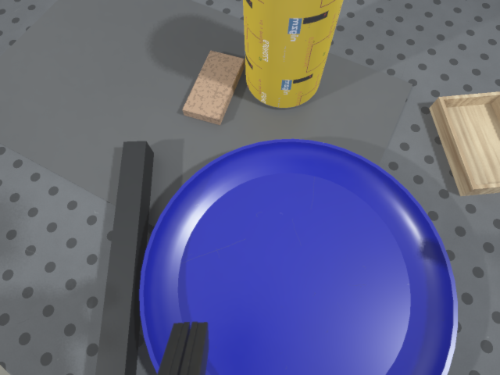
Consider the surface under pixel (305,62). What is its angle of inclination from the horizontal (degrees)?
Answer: 90°
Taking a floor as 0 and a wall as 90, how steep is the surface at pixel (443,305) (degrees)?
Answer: 57°
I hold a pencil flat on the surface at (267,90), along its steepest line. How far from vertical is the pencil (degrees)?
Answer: 0°
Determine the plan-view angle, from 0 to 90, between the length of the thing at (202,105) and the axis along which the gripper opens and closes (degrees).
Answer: 70°
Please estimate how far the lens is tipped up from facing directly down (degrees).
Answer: 21°
